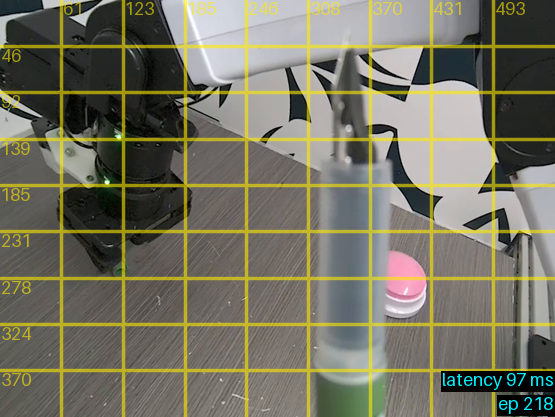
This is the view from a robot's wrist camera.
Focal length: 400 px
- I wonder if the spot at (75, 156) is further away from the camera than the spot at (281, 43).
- yes
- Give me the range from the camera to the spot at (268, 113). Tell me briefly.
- Roughly 29.3 inches.
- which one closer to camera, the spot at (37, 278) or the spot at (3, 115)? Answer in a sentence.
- That's the spot at (37, 278).
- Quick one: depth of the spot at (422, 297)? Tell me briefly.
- Estimated at 18.5 inches.
